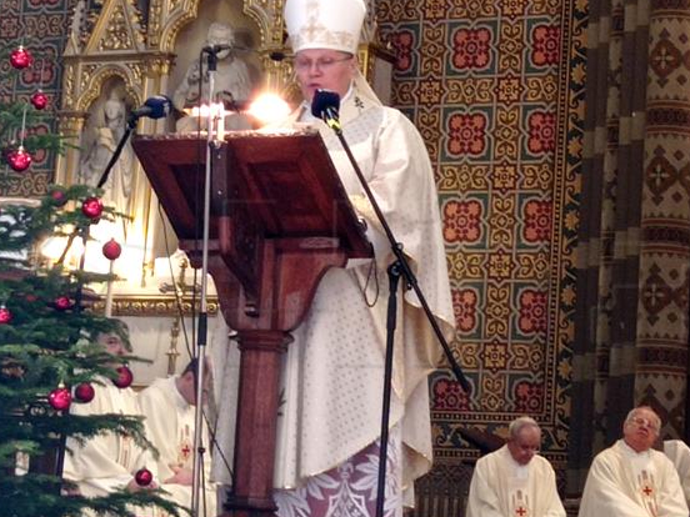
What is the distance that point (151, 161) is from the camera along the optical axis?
5.10 m

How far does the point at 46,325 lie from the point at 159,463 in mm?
2876

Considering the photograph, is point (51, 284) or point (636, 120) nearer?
point (51, 284)

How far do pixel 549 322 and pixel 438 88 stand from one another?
1.62 m

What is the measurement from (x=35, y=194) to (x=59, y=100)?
67 centimetres

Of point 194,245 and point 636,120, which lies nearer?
point 194,245

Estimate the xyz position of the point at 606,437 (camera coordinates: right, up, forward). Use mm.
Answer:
(1431, -980, 9103)

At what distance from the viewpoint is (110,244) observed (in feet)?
17.9

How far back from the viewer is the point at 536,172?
32.5 feet

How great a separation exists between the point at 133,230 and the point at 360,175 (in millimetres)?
5244

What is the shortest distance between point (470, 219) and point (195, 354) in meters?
4.36

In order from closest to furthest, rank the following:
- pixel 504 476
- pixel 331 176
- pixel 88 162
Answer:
1. pixel 331 176
2. pixel 504 476
3. pixel 88 162

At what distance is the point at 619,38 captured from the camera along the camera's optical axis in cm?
966

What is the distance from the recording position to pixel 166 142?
5036 millimetres

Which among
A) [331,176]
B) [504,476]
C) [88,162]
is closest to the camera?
[331,176]

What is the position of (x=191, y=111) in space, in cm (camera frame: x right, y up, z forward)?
(-48, 46, 519)

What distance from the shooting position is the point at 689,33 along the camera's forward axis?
30.1ft

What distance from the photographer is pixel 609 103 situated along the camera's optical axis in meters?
9.62

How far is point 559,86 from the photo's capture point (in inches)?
393

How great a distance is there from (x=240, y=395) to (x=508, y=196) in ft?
16.2

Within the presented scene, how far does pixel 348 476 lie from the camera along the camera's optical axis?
5346 millimetres

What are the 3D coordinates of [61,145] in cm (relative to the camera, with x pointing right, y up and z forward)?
(-92, 37, 540)

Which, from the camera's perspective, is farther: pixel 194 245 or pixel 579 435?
pixel 579 435
